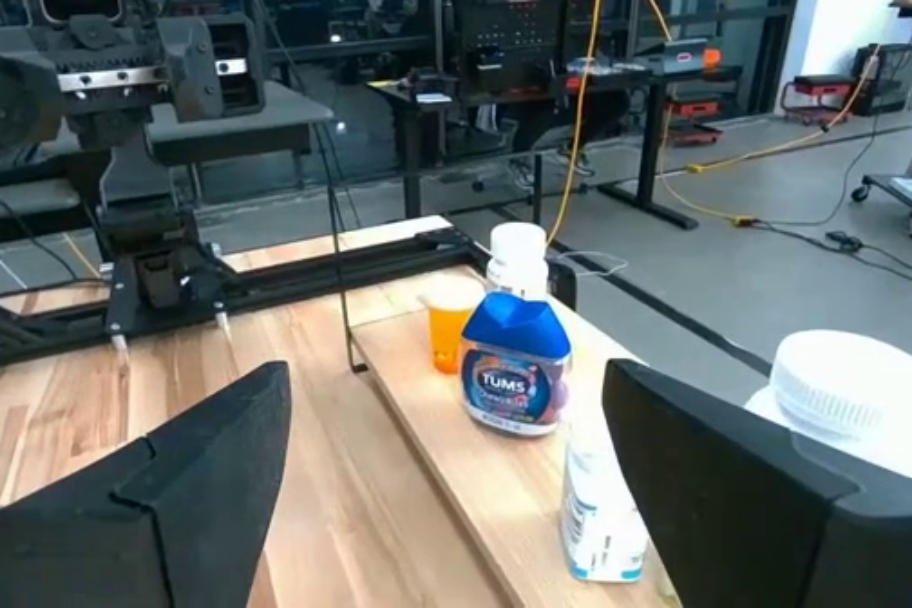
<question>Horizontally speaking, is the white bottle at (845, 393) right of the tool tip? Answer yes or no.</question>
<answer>Yes.</answer>
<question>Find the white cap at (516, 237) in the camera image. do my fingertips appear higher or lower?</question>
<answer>Lower.</answer>
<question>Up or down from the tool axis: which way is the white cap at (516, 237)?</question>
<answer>Down.</answer>
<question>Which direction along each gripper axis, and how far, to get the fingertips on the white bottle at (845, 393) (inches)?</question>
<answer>6.3 in right, then 2.5 in down, then 3.9 in forward.</answer>
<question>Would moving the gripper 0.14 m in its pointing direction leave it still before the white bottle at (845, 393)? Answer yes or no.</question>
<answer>No.</answer>
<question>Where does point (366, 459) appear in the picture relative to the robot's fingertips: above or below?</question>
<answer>Below.</answer>
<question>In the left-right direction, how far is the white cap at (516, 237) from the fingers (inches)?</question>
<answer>3.2 in right.</answer>
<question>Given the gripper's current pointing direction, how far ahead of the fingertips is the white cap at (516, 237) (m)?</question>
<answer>Approx. 0.359 m.</answer>
